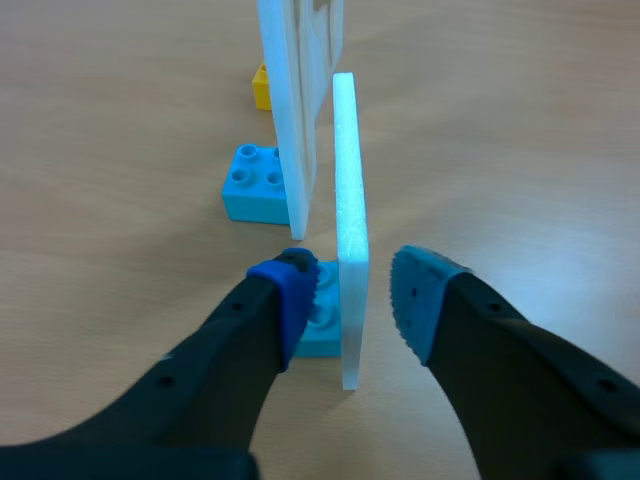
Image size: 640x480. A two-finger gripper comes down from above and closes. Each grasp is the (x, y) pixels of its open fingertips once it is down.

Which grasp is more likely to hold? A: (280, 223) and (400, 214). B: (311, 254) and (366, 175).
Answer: A

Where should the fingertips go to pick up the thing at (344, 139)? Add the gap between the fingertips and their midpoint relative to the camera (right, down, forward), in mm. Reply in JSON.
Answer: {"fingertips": [[290, 229], [390, 224]], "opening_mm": 29, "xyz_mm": [5, -6, 113]}

